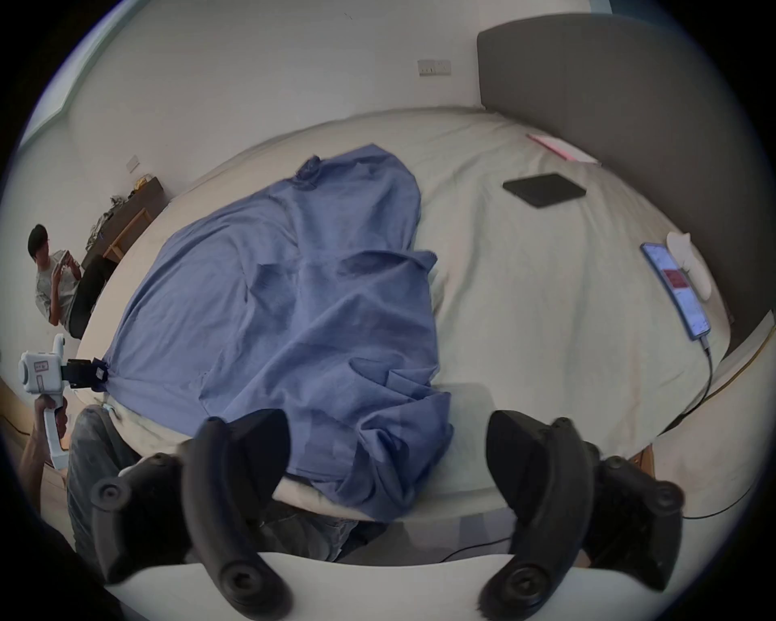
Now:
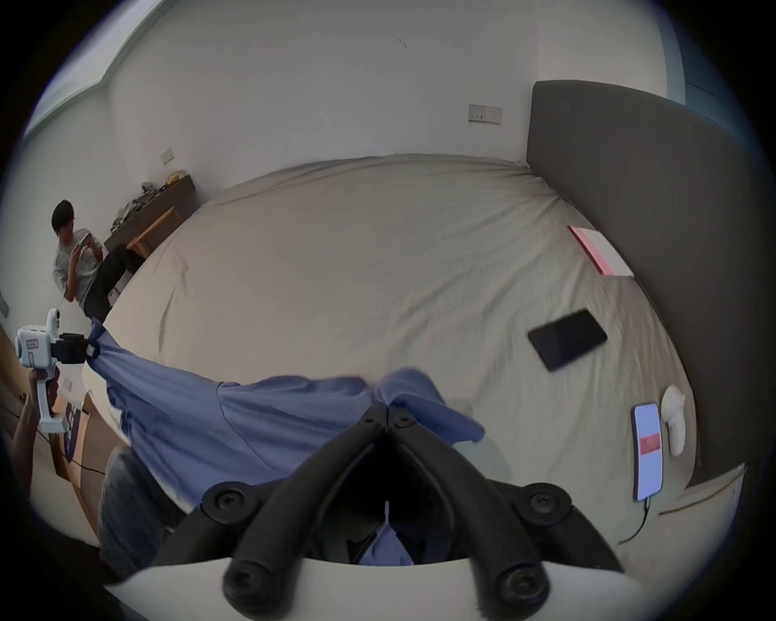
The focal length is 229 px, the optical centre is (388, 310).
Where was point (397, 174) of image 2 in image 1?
[357, 124]
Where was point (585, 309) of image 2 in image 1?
[555, 173]
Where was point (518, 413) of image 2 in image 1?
[516, 235]
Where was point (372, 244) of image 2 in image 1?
hidden
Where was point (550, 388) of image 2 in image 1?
[543, 219]
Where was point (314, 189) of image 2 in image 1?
[278, 150]
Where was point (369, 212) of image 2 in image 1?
[332, 147]
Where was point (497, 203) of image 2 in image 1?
[454, 125]
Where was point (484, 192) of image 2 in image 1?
[441, 121]
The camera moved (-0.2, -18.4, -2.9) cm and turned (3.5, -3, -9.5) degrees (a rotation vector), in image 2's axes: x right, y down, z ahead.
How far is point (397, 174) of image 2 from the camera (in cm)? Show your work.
In image 1: (357, 124)
Lens distortion: too large to triangulate
Depth ≈ 81.9 cm
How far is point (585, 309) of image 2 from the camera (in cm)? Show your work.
In image 1: (555, 173)
Lens distortion: too large to triangulate
Depth ≈ 33.7 cm
